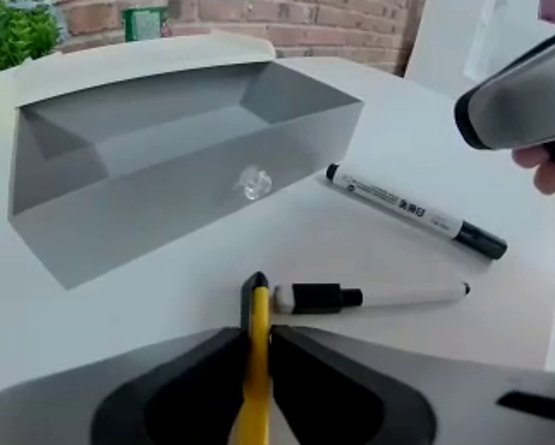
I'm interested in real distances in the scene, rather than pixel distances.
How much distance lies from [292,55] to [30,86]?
2.142ft

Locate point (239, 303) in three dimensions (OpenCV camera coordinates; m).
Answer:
(-0.018, 0.041, 0.128)

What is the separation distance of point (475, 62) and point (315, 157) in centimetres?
113.6

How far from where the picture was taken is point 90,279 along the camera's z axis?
11.9cm

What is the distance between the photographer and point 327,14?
1.992ft

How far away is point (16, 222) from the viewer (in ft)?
0.235

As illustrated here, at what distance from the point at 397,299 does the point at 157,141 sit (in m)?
0.218

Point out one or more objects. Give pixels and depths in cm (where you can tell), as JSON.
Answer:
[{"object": "potted plant", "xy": [0, 26]}, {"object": "yellow pen", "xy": [253, 438]}, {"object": "black cap", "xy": [320, 298], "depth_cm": 12.5}]

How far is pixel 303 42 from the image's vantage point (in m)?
0.617

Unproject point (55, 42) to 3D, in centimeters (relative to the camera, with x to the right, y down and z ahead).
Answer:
(-31.0, -25.1, 23.7)

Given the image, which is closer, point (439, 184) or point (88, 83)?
point (88, 83)

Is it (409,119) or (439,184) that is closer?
(439,184)

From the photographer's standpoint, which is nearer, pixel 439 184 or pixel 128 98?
pixel 128 98

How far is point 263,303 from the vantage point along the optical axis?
0.125m

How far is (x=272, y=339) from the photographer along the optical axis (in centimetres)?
11.2

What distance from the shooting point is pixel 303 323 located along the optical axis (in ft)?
0.409

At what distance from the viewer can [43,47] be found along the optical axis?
0.218 meters

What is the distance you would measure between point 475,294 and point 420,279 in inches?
1.62
